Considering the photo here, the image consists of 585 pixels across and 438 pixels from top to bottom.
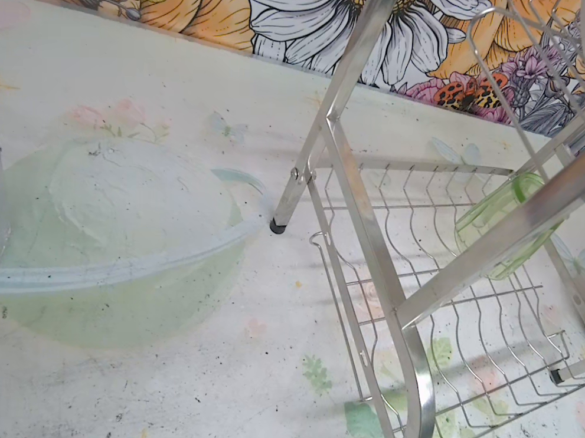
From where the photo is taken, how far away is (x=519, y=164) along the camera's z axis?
0.67 meters

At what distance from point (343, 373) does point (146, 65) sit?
373 mm

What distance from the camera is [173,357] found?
325 mm

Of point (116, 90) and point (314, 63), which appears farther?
point (314, 63)

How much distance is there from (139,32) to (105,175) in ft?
0.66

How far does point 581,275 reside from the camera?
1.837 ft

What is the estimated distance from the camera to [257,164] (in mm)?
460

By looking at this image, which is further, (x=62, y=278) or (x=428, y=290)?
(x=62, y=278)

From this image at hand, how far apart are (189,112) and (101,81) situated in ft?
0.27

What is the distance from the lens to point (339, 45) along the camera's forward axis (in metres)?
0.59

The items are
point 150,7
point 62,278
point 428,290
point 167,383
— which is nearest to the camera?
point 428,290

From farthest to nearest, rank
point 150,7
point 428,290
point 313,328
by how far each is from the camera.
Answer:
point 150,7
point 313,328
point 428,290

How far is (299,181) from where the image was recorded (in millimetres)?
362

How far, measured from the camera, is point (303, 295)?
0.39 m

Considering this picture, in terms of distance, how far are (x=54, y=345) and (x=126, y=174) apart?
0.500ft

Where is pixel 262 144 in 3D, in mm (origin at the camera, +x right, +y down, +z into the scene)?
(-30, -79, 480)

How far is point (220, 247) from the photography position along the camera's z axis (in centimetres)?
39.1

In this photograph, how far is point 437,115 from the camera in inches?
25.71

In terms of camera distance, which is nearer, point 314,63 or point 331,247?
point 331,247

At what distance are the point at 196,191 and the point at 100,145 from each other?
0.294ft

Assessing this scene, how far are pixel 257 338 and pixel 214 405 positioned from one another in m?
0.06

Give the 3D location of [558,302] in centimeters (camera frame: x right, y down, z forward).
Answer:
(38.2, 11.2, 50.7)

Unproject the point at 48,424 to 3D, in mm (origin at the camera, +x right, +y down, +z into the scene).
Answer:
(-153, 125, 283)
